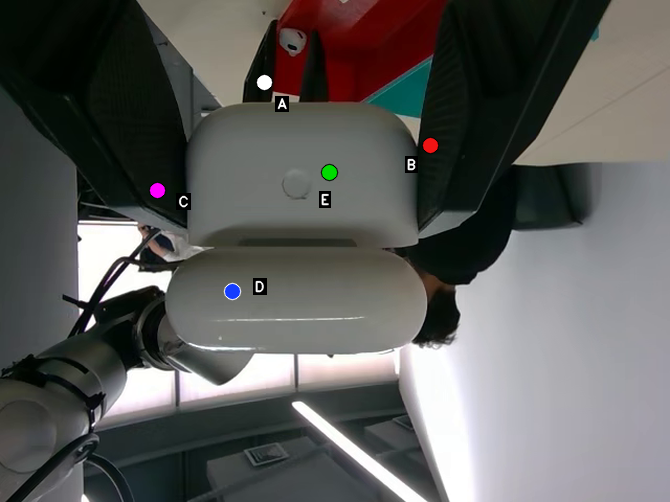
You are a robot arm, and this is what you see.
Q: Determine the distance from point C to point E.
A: roughly 3.4cm
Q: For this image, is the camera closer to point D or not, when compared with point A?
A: yes
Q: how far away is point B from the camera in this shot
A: roughly 8.1cm
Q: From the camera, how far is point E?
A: roughly 8.5cm
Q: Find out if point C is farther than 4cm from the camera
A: yes
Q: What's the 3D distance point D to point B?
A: roughly 4.7cm
